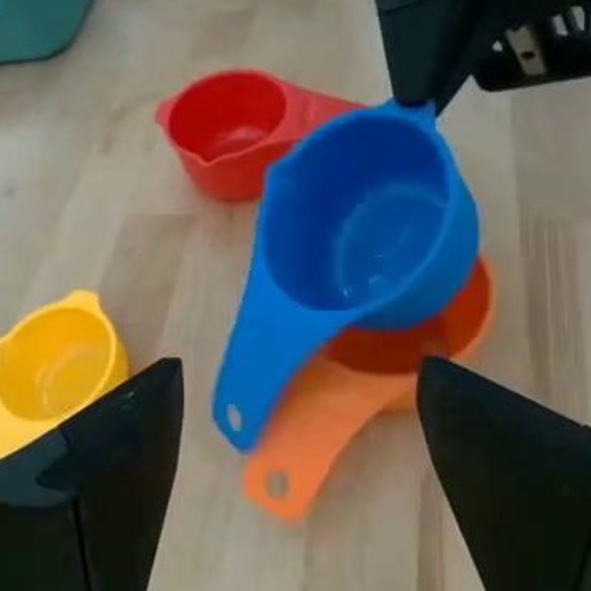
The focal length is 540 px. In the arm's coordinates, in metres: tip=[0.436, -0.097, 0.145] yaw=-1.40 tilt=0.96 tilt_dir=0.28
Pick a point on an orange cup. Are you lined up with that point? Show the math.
Orange cup: pixel (354, 383)
Going straight down, the gripper lands at: (331, 534)
Gap right in the image ≈ 0.015 m
Gap up in the image ≈ 0.045 m
Image right, in the arm's axes = (cos(yaw), sin(yaw)) = (cos(-1.40), sin(-1.40)) = (0.170, -0.985)
Image up, in the arm's axes = (-sin(yaw), cos(yaw)) = (0.985, 0.170)
Move = gap right · image right + gap up · image up = 0.015 · (0.170, -0.985) + 0.045 · (0.985, 0.170) = (0.047, -0.007) m
Target = tip + move = (0.436, -0.097) + (0.047, -0.007) = (0.483, -0.104) m
Length of the move = √(0.047² + (-0.007)²) = 0.048 m
Lined up (within 0.02 m)? 0.048 ≥ 0.02, so no
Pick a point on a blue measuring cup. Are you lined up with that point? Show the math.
Blue measuring cup: pixel (366, 251)
Going straight down, the gripper lands at: (331, 534)
Gap right in the image ≈ 0.024 m
Gap up in the image ≈ 0.086 m
Image right, in the arm's axes = (cos(yaw), sin(yaw)) = (cos(-1.40), sin(-1.40)) = (0.170, -0.985)
Image up, in the arm's axes = (-sin(yaw), cos(yaw)) = (0.985, 0.170)
Move = gap right · image right + gap up · image up = 0.024 · (0.170, -0.985) + 0.086 · (0.985, 0.170) = (0.089, -0.009) m
Target = tip + move = (0.436, -0.097) + (0.089, -0.009) = (0.525, -0.106) m
Length of the move = √(0.089² + (-0.009)²) = 0.089 m
Lined up (within 0.02 m)? 0.089 ≥ 0.02, so no
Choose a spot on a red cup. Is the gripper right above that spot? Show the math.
Red cup: pixel (236, 121)
Going straight down, the gripper lands at: (331, 534)
Gap right in the image ≈ -0.039 m
Gap up in the image ≈ 0.242 m
Image right, in the arm's axes = (cos(yaw), sin(yaw)) = (cos(-1.40), sin(-1.40)) = (0.170, -0.985)
Image up, in the arm's axes = (-sin(yaw), cos(yaw)) = (0.985, 0.170)
Move = gap right · image right + gap up · image up = -0.039 · (0.170, -0.985) + 0.242 · (0.985, 0.170) = (0.232, 0.080) m
Target = tip + move = (0.436, -0.097) + (0.232, 0.080) = (0.668, -0.017) m
Length of the move = √(0.232² + 0.080²) = 0.245 m
Lined up (within 0.02 m)? 0.245 ≥ 0.02, so no
